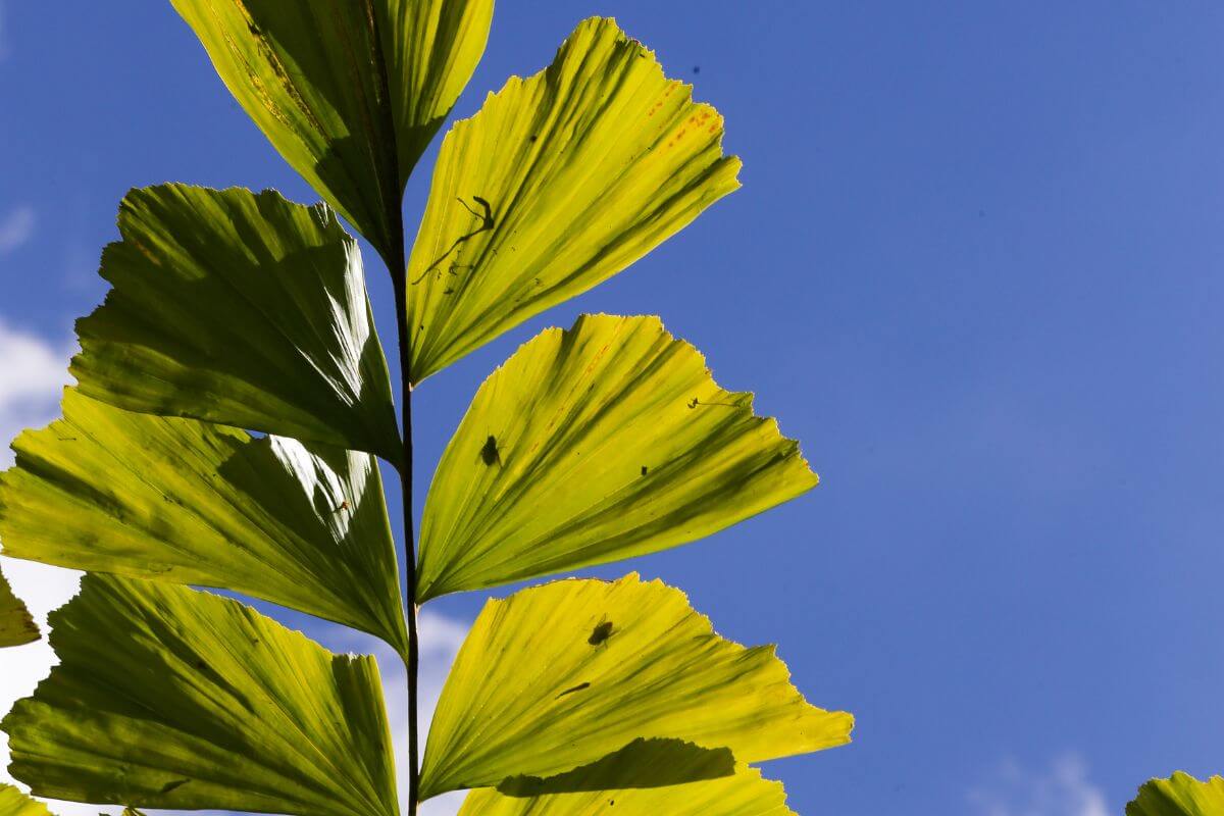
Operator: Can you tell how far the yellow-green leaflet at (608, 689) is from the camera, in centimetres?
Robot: 72.5
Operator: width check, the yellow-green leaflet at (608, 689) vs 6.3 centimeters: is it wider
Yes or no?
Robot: yes
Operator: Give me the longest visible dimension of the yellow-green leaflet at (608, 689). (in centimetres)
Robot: 17.0
